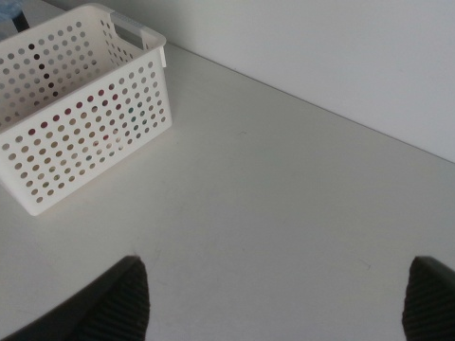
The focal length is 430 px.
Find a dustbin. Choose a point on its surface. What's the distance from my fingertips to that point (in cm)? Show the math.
Where the fingertips would meet: pixel (278, 283), depth ≈ 11.9 cm
Dustbin: pixel (75, 104), depth ≈ 50.1 cm
Forward = object depth − fingertip depth = 50.1 − 11.9 = 38.2 cm
Right of the fingertips ≈ -21.5 cm
Down from the fingertips ≈ -10.7 cm
Total distance = √(forward² + right² + down²) = √(38.2² + (-21.5)² + (-10.7)²) = 45.1 cm
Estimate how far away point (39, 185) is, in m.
0.534
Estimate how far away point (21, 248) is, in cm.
54.2
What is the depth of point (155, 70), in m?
0.579
